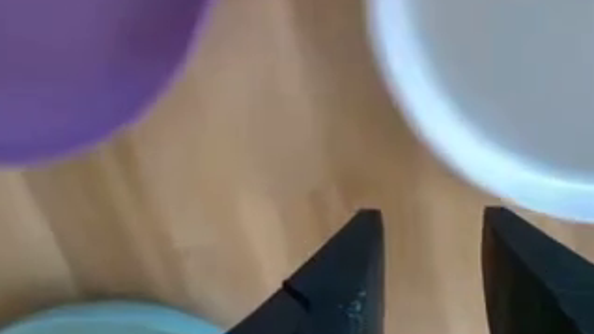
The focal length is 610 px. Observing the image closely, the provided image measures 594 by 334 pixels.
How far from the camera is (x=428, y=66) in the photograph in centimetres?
22.0

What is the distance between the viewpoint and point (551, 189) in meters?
0.237

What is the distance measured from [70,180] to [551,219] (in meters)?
0.206

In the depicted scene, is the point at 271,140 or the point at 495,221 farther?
the point at 271,140

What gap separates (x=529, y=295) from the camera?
76 mm

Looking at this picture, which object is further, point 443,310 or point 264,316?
point 443,310

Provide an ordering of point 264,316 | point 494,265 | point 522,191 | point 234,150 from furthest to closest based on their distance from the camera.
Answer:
point 234,150 → point 522,191 → point 494,265 → point 264,316

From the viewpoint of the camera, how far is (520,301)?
0.081m

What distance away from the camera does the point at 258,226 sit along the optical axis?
0.270 m

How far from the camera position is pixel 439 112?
222mm

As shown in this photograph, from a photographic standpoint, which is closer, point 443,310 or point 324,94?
point 324,94

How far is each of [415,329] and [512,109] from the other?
0.385 feet

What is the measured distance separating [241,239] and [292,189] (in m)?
0.035

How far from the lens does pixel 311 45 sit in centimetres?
22.8

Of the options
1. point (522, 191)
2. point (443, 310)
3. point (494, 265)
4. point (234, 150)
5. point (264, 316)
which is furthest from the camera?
point (443, 310)

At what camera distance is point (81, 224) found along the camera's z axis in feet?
0.932

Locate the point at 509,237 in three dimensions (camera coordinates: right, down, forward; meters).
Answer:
(0.032, 0.011, 0.088)

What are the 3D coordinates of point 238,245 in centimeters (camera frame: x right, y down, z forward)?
(-2.5, 3.4, 27.6)

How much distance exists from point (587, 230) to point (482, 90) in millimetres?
80

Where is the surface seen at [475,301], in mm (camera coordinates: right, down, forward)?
(82, 61, 271)

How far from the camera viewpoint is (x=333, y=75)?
0.760 feet

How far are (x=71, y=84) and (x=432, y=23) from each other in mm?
139

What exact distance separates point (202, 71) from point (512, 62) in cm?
11.9
